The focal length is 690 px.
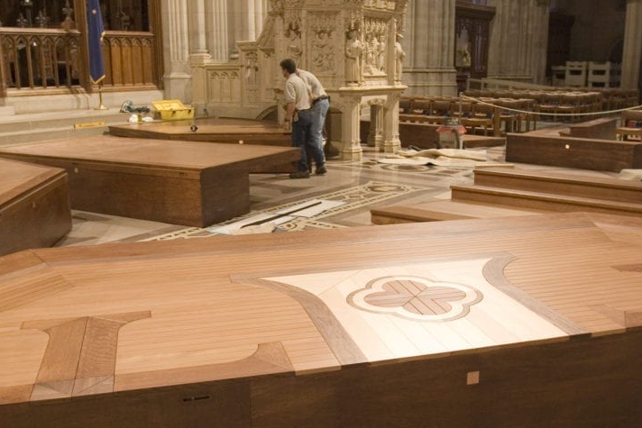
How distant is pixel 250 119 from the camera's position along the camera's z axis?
425 inches

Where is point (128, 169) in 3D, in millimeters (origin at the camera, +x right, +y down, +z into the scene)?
(-1753, -401, 6375)

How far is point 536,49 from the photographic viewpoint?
2302cm

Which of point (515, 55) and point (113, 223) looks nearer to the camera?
point (113, 223)

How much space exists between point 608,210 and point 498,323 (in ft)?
8.79

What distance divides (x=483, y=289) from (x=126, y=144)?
18.7 ft

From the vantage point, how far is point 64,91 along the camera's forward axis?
414 inches

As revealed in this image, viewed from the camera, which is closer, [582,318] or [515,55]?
[582,318]

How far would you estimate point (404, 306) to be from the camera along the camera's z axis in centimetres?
248

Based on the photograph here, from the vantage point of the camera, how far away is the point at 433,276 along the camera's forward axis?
2839 mm

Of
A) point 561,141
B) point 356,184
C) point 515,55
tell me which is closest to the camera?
point 356,184

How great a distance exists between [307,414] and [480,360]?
57 centimetres

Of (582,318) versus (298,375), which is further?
(582,318)

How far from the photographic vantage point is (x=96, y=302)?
2547 mm

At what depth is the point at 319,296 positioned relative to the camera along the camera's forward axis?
2.58 meters

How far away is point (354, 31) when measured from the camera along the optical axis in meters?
9.54

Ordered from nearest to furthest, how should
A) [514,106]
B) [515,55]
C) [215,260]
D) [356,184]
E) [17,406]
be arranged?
[17,406], [215,260], [356,184], [514,106], [515,55]

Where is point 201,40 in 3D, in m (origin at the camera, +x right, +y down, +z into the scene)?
(-1.98, -2.89, 11.63)

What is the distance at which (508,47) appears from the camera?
22945mm

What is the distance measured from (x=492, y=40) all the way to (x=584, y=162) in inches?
580

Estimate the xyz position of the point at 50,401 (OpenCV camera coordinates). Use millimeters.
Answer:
(-709, 493, 1828)

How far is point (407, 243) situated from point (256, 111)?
768 cm

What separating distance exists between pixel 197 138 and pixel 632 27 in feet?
56.5
